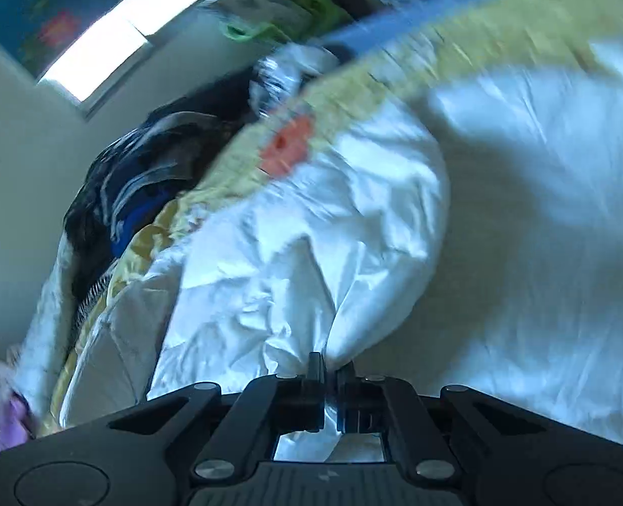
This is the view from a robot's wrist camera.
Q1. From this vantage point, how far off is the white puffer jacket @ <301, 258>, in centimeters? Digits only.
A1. 21.6

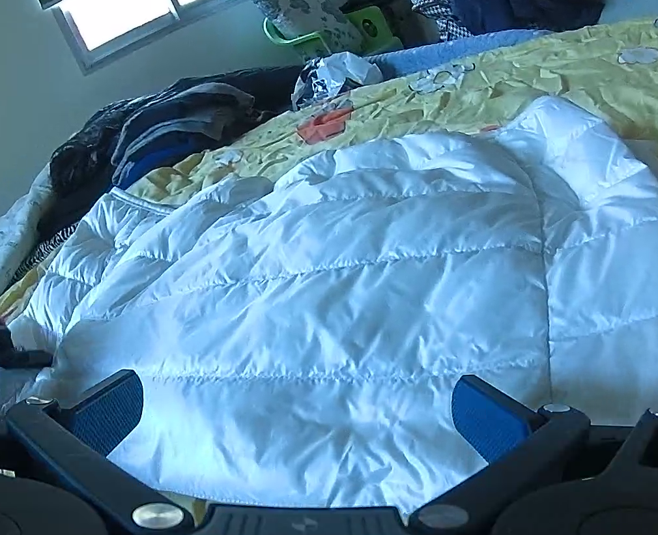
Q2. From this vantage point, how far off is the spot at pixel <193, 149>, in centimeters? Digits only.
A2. 79.4

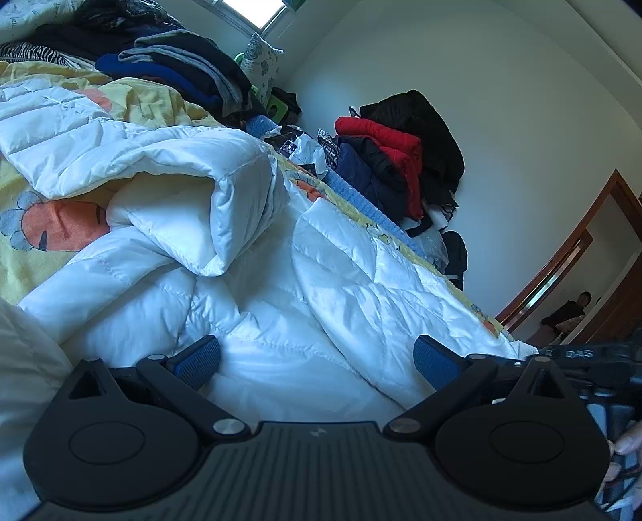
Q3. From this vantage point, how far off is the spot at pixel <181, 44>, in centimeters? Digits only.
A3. 37.9

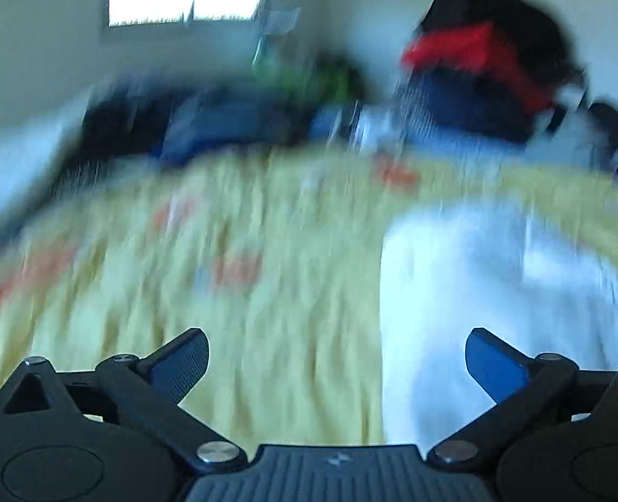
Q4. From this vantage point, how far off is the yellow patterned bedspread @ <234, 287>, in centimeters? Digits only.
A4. 41.2

